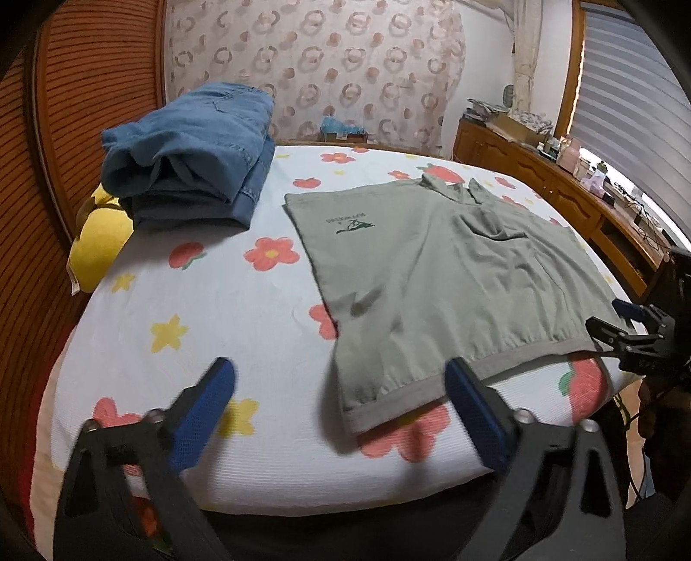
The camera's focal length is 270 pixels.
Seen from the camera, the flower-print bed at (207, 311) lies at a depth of 166 millimetres.
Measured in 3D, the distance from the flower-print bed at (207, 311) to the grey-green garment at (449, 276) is 187 millimetres.
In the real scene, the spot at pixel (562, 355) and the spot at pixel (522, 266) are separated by 99 millimetres, point to point.
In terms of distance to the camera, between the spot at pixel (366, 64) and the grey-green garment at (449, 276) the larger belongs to the spot at pixel (366, 64).
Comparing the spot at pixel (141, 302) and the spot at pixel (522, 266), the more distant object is the spot at pixel (522, 266).
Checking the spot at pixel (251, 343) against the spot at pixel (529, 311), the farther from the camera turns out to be the spot at pixel (529, 311).
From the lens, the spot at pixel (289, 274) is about 196 millimetres away.
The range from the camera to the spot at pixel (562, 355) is 161 millimetres.
